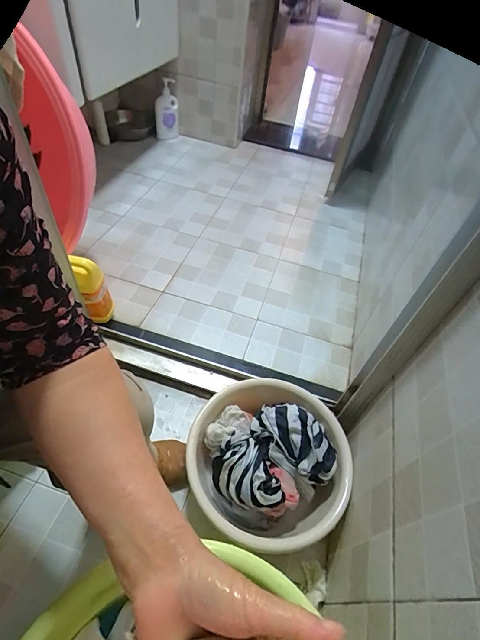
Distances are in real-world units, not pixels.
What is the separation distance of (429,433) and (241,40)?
1.621m

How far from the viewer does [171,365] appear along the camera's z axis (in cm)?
85.4

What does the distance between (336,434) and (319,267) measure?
0.639 m

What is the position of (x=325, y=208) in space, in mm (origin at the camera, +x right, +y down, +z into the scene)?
(347, -453, 1379)

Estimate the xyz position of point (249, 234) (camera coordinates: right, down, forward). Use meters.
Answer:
(0.037, -0.322, 1.268)

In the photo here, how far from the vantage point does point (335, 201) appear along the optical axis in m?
1.403

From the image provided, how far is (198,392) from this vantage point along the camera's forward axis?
0.838 meters

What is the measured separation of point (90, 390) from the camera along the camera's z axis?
0.298 metres

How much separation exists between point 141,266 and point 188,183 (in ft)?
1.872

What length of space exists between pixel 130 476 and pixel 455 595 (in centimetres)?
30.6

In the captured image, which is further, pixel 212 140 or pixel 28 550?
pixel 212 140

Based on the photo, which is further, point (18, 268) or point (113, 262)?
point (113, 262)

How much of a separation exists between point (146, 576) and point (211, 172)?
157.3 cm

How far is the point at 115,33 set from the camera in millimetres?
1302

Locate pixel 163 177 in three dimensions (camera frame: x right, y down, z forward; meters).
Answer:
(-0.324, -0.602, 1.432)

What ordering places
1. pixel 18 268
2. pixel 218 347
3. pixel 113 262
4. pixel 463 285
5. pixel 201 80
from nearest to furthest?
pixel 18 268, pixel 463 285, pixel 218 347, pixel 113 262, pixel 201 80

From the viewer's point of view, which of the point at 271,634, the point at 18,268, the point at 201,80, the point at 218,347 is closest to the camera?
the point at 271,634

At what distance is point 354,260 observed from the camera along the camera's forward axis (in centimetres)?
119.3

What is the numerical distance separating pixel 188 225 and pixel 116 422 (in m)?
1.062

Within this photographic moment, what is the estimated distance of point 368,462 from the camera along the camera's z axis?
0.592 m

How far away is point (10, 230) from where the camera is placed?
8.97 inches

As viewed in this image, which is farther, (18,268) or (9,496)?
(9,496)

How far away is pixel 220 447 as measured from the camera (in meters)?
0.690
